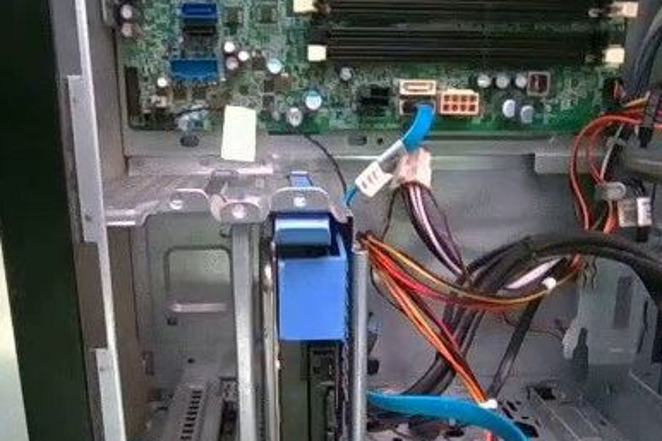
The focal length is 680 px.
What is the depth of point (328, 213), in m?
0.206
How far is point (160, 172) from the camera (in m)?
0.342
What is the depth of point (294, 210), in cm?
20.3
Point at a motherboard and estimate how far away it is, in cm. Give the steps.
Position in the image: (321, 7)
Endpoints: (115, 11), (635, 11)
Apparent size = 635 - 115 = 520 px
Physical size ≈ 23.9 cm
Depth = focal length · physical size / apparent size = 680 · 23.9 / 520 = 31.3 cm
